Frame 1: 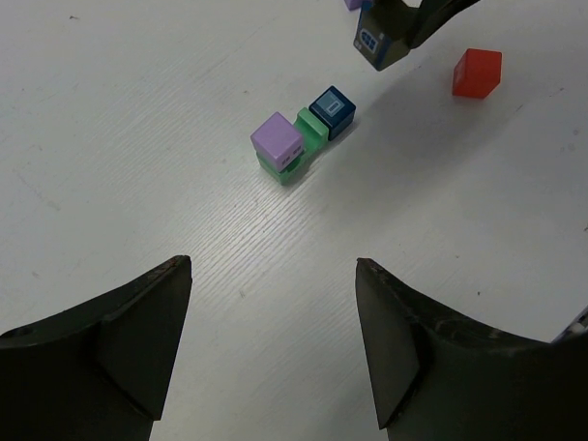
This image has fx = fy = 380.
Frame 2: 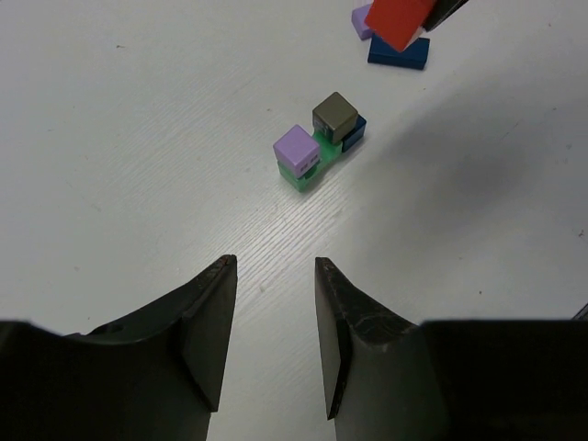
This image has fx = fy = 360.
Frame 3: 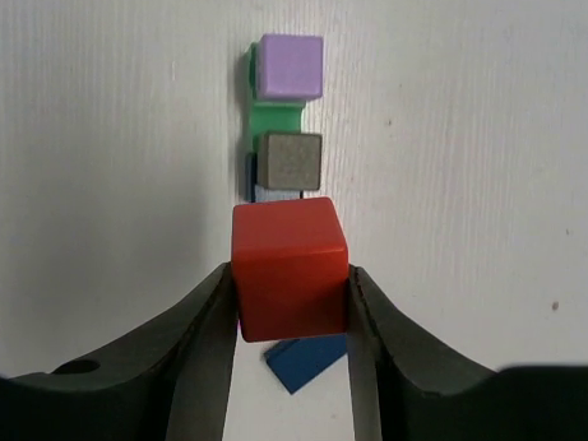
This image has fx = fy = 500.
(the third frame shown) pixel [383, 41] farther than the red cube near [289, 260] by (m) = 0.18
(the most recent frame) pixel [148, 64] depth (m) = 0.29
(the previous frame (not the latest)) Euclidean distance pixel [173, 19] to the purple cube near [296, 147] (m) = 0.25
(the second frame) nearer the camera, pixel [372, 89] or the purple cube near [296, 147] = purple cube near [296, 147]
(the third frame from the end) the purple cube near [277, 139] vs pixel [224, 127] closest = purple cube near [277, 139]
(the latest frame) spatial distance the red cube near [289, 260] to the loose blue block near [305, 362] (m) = 0.20
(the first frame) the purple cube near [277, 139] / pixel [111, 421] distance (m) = 0.23
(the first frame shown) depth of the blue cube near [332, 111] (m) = 0.32
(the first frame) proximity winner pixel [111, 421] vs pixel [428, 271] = pixel [111, 421]
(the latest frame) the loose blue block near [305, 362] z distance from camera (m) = 0.31
